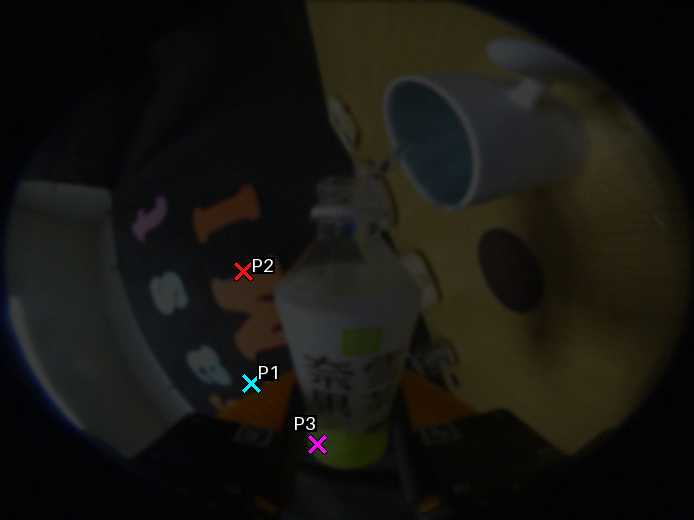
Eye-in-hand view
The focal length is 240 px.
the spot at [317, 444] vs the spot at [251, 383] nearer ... The spot at [317, 444].
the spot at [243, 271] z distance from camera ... 74.5 centimeters.
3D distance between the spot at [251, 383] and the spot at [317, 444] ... 85.9 centimeters.
